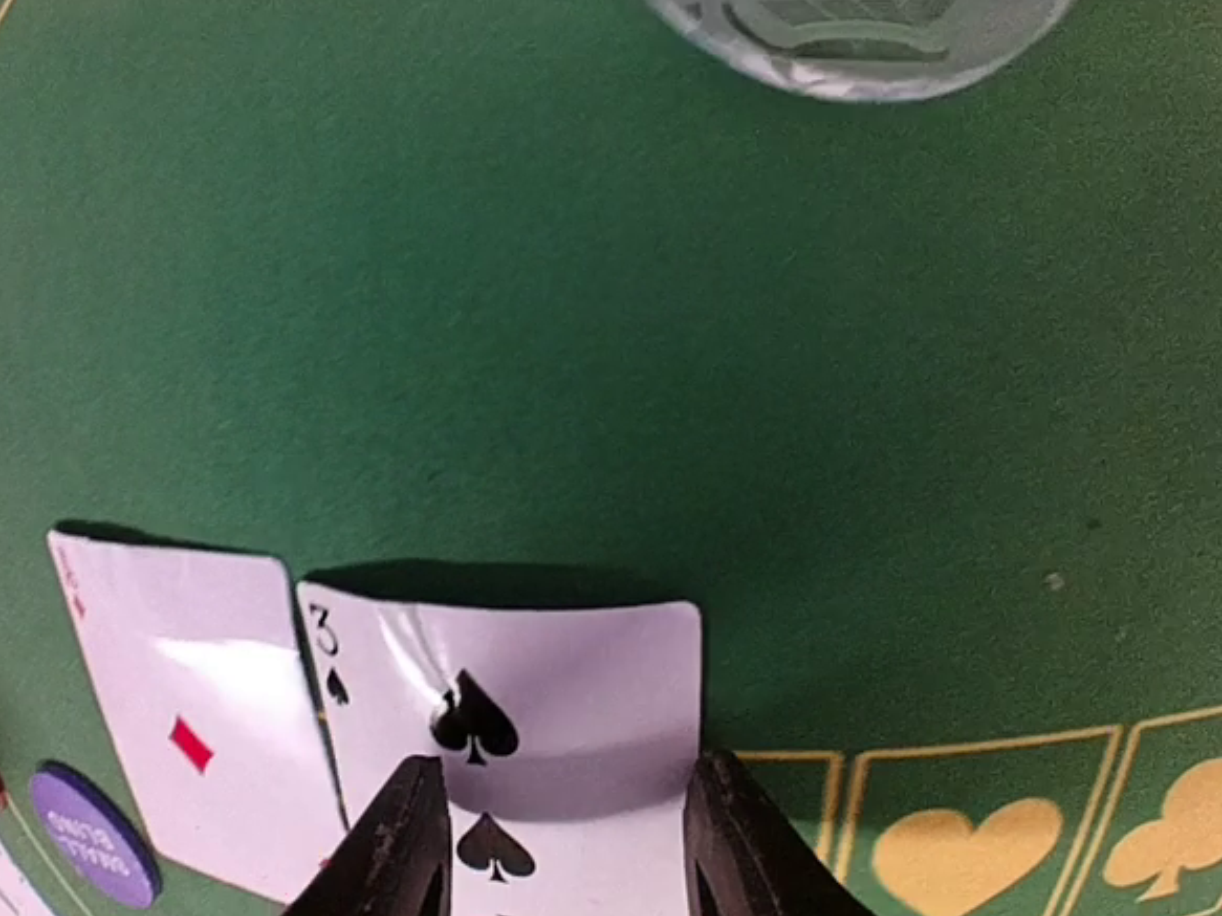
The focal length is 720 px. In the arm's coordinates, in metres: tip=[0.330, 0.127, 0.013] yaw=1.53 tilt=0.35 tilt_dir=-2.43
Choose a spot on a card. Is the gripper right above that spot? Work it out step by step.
Card: pixel (187, 638)
Spot straight below the gripper: (569, 778)
Offset right in the image ≈ -0.070 m
Offset up in the image ≈ 0.012 m
Image right, in the arm's axes = (cos(yaw), sin(yaw)) = (cos(1.53), sin(1.53)) = (0.041, 0.999)
Image up, in the arm's axes = (-sin(yaw), cos(yaw)) = (-0.999, 0.041)
Move = offset right × image right + offset up × image up = -0.070 × (0.041, 0.999) + 0.012 × (-0.999, 0.041) = (-0.015, -0.069) m
Goal = tip + move = (0.330, 0.127) + (-0.015, -0.069) = (0.315, 0.058) m
Length of the move = √((-0.015)² + (-0.069)²) = 0.071 m
Lined up (within 0.02 m)? 0.071 ≥ 0.02, so no
